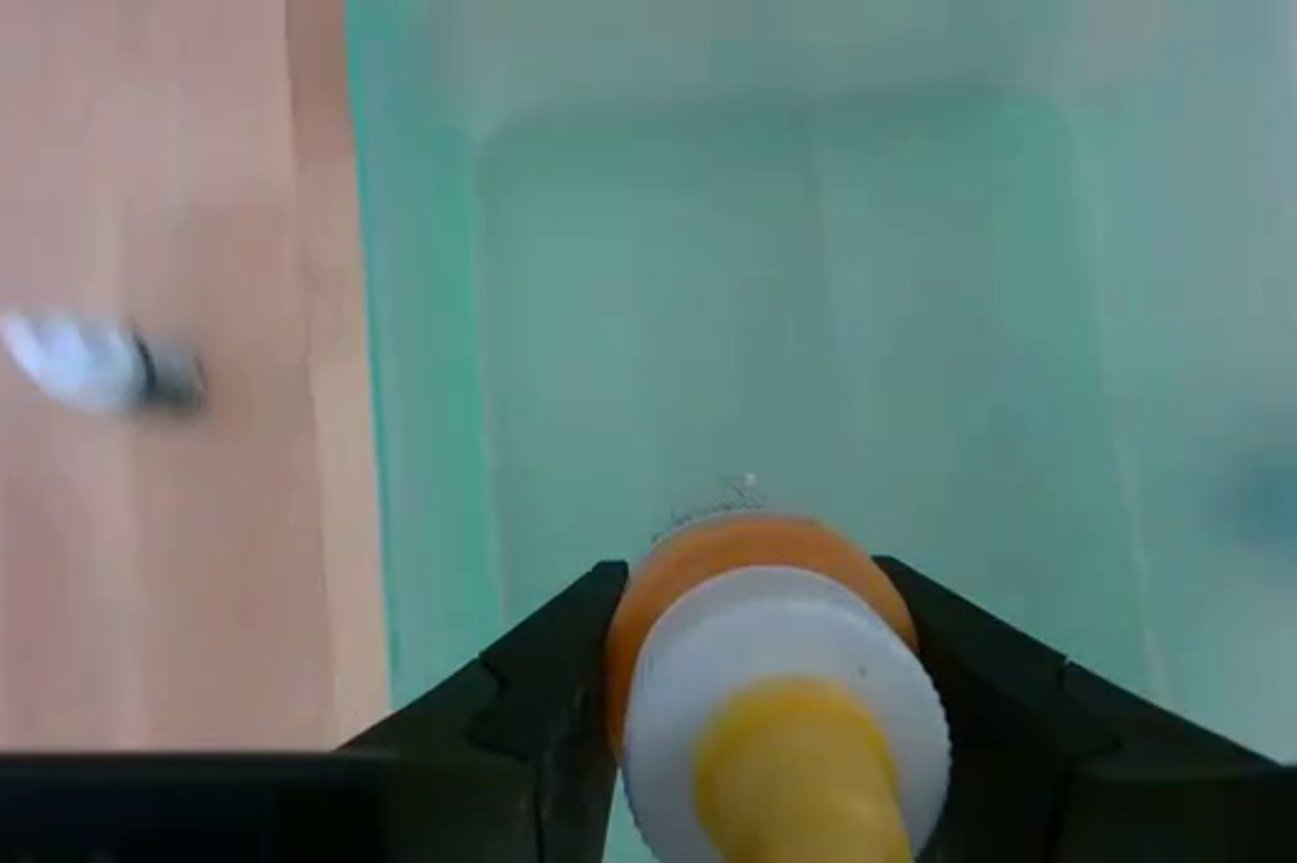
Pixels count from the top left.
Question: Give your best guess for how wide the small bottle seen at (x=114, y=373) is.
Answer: 0.020 m

